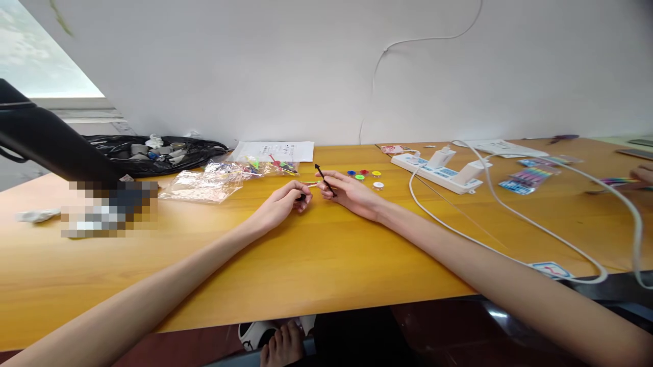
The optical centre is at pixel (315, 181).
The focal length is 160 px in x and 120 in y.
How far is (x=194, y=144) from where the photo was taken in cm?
50.9

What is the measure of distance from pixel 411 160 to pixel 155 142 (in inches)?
31.97

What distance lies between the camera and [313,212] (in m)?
0.317

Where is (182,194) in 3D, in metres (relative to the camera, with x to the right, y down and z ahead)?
(-0.305, 0.038, 0.369)

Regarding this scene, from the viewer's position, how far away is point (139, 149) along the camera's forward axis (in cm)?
49.2

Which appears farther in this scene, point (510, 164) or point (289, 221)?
point (510, 164)

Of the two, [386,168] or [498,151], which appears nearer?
[386,168]

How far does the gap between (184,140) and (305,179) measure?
0.465m

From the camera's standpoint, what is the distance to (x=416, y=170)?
43.1 centimetres

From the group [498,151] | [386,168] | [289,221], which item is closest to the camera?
[289,221]

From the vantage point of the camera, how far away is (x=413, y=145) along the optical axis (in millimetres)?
636

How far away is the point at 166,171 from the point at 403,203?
2.013 feet

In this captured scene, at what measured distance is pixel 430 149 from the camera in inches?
24.98

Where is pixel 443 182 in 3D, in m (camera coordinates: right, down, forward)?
(0.311, 0.002, 0.393)

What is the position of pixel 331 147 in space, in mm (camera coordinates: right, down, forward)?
(64, -178, 634)

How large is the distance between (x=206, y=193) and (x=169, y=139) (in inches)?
14.88

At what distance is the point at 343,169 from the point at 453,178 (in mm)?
264

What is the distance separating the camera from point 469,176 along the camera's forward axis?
350 mm

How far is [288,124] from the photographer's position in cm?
65.5

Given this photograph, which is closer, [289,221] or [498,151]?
[289,221]

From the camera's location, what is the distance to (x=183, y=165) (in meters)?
0.453

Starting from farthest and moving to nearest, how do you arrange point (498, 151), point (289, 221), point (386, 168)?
point (498, 151), point (386, 168), point (289, 221)

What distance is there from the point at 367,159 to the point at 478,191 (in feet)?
0.967
